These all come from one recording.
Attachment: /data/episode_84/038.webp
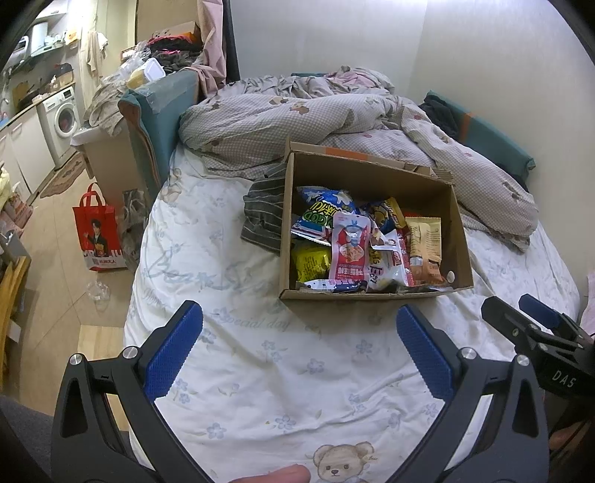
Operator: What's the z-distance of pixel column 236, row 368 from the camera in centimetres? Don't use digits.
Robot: twenty-four centimetres
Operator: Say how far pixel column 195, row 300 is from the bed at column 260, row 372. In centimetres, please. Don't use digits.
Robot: thirteen centimetres
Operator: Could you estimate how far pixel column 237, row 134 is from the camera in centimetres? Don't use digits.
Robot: forty-seven centimetres
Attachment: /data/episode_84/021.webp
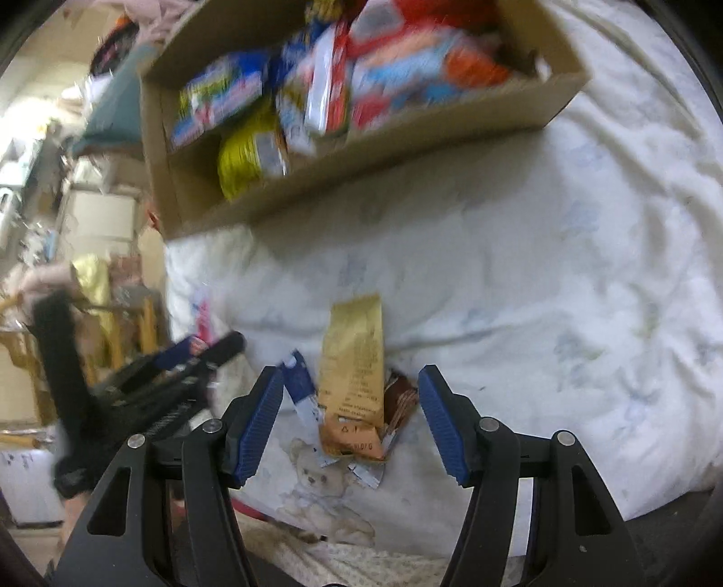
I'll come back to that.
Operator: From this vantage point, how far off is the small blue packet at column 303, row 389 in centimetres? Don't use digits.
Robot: twenty-one centimetres
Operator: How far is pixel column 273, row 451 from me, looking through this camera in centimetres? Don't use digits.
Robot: twenty-three centimetres
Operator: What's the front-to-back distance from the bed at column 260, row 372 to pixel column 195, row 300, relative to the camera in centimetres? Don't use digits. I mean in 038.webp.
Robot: five centimetres
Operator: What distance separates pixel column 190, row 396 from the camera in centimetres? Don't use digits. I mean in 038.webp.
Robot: twenty centimetres
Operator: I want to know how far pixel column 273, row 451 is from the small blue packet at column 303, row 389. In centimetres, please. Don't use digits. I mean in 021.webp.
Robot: eight centimetres
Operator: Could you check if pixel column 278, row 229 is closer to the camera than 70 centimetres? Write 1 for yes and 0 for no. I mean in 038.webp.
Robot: 1
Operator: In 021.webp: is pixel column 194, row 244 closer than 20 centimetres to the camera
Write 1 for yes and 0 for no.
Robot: 0
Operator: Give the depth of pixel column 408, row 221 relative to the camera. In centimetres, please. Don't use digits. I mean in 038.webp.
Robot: thirty-two centimetres
